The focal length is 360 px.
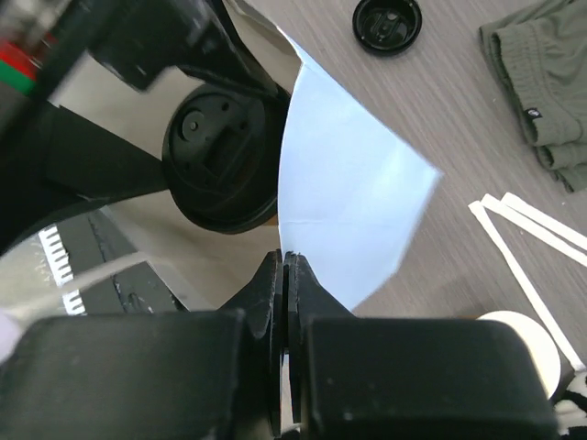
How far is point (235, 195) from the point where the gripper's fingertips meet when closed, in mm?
45

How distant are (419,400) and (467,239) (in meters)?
0.449

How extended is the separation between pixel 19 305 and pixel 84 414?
0.540 meters

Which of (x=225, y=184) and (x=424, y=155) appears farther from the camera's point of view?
(x=424, y=155)

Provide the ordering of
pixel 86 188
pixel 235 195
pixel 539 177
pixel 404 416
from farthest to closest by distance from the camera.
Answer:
pixel 539 177 → pixel 235 195 → pixel 86 188 → pixel 404 416

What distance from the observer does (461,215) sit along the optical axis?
43.8 cm

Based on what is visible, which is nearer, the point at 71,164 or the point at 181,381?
the point at 181,381

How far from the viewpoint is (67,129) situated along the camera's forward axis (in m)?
0.157

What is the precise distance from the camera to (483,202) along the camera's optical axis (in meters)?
0.439

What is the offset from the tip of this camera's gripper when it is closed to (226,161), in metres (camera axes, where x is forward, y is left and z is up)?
(0.029, 0.031, 0.047)

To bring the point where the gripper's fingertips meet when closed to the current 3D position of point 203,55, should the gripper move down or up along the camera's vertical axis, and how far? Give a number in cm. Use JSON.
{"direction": "up", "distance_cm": 7.0}

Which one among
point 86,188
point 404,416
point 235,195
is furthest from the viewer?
point 235,195

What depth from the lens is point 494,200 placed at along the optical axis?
0.437 m

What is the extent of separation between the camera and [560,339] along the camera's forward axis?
0.405 meters

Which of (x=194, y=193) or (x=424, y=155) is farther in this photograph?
(x=424, y=155)

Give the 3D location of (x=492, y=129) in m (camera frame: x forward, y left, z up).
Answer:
(0.455, -0.253, 0.115)

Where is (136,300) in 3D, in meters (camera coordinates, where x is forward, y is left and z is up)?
(0.441, 0.196, -0.099)

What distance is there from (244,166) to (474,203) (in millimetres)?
362

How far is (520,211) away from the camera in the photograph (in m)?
0.434

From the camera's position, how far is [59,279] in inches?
17.71

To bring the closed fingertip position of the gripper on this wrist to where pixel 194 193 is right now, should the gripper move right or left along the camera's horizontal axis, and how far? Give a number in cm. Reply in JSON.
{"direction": "left", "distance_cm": 4.9}

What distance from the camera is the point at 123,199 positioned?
0.549ft

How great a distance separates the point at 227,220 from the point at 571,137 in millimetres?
415

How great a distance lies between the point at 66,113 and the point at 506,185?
1.512ft

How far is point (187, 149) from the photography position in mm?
191

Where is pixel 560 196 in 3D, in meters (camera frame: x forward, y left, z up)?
(0.435, -0.326, 0.028)

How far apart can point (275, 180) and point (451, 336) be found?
14.8cm
